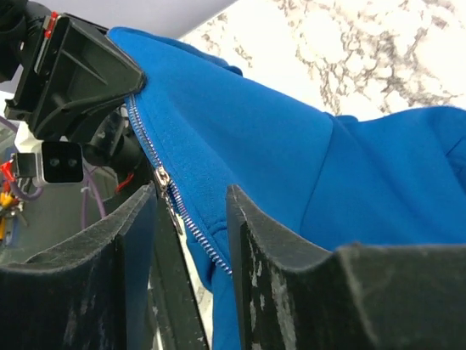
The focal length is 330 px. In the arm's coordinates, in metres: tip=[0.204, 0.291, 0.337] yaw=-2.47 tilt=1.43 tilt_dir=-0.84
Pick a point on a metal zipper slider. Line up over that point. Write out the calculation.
Metal zipper slider: pixel (161, 176)
Going straight down, the gripper lands at: (223, 218)
Offset right in the image ≈ -0.033 m
Offset up in the image ≈ 0.028 m
Image right, in the arm's axes = (cos(yaw), sin(yaw)) = (cos(-2.47), sin(-2.47)) = (-0.783, -0.622)
Image up, in the arm's axes = (-sin(yaw), cos(yaw)) = (0.622, -0.783)
Move = offset right · image right + offset up · image up = -0.033 · (-0.783, -0.622) + 0.028 · (0.622, -0.783) = (0.043, -0.001) m
New position = tip + move = (0.204, 0.291) + (0.043, -0.001) = (0.247, 0.290) m
Length of the move = √(0.043² + (-0.001)²) = 0.043 m
Lined up before moving (within 0.02 m)? 0.043 ≥ 0.02, so no
